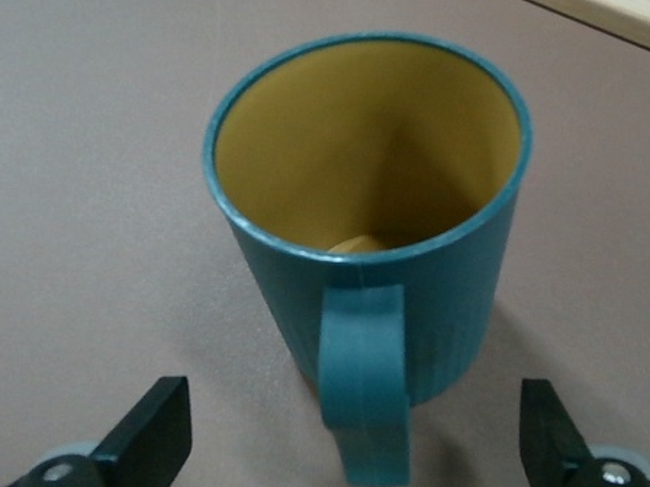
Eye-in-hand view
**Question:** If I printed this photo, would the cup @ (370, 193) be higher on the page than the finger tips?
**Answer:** yes

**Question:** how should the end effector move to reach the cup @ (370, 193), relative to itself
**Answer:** right 0.003m, then up 0.060m, then forward 0.056m

